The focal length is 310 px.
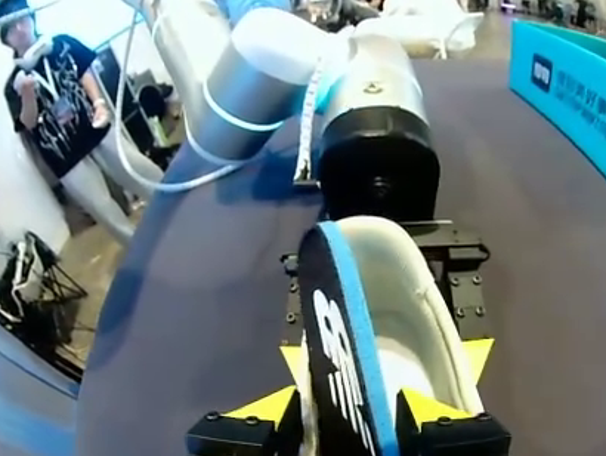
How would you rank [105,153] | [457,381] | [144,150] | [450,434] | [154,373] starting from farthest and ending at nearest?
[144,150]
[105,153]
[154,373]
[457,381]
[450,434]

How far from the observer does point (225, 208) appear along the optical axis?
37.7 centimetres

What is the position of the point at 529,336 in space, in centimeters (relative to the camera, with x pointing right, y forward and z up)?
(15.8, 16.6, -7.2)

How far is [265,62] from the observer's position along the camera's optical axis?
245 millimetres

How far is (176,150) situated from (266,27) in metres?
2.405

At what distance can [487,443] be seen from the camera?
0.187ft

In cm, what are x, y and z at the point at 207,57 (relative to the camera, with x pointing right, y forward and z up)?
(-11.5, 30.9, 19.8)

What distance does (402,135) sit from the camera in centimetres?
14.4

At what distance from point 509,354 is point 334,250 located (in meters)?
0.163

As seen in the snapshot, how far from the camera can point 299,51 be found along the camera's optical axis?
9.83 inches

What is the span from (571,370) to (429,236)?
0.470 feet

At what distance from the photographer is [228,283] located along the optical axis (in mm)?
287

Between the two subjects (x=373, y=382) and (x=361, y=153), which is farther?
(x=361, y=153)

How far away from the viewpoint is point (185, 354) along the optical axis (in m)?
0.243

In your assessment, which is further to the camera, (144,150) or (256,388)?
(144,150)

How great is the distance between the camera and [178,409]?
20.7cm

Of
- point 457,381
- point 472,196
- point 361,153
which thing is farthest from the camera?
point 472,196

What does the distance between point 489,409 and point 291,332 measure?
5.34 inches

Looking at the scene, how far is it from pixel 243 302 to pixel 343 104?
188 millimetres

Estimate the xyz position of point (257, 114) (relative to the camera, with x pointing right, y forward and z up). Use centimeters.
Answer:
(-4.6, 28.7, 11.0)

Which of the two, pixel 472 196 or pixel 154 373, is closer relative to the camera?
pixel 154 373

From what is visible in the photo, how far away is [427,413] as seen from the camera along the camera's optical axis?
0.256 feet
